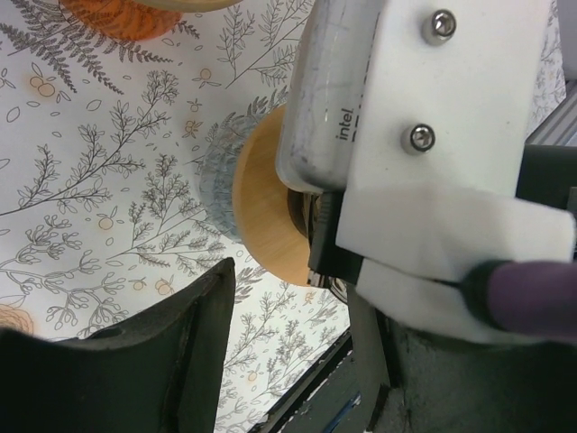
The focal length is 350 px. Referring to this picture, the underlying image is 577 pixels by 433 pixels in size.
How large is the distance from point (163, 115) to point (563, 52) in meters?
0.66

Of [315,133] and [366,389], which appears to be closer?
[315,133]

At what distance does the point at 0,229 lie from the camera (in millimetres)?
223

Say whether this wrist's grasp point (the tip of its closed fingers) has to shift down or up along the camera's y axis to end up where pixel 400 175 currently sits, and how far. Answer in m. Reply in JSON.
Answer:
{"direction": "up", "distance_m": 0.027}

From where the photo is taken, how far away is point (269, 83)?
301mm

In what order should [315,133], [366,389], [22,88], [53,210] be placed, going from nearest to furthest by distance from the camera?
1. [315,133]
2. [366,389]
3. [22,88]
4. [53,210]

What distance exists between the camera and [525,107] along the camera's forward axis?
0.07m

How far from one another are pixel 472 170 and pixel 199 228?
0.25m

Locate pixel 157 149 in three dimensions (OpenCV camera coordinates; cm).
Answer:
(-10.2, -5.1, 26.4)

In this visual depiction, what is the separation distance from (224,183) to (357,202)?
0.25 meters

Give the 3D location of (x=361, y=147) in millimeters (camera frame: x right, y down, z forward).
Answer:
(12, -12, 61)

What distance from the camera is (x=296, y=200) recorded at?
0.653 feet

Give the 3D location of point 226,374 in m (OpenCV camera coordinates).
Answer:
(-0.063, 0.148, 0.331)

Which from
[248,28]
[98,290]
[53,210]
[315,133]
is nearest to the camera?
[315,133]

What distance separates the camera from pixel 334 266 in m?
0.07

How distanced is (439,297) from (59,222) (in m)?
0.26

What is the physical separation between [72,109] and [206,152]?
9.4 cm

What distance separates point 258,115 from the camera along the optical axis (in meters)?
0.30

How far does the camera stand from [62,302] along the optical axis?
249mm

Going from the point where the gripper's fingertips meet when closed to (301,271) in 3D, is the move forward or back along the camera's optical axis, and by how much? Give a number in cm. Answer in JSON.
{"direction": "forward", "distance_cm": 6.6}

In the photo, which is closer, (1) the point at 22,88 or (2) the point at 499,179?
(2) the point at 499,179

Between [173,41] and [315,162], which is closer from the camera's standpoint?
[315,162]

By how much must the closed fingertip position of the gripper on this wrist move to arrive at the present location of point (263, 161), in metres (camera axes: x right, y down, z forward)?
(-0.015, -0.051, 0.045)

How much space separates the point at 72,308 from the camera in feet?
0.83

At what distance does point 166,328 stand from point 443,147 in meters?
0.07

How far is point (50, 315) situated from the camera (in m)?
0.25

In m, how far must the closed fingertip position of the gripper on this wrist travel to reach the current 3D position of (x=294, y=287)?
0.21
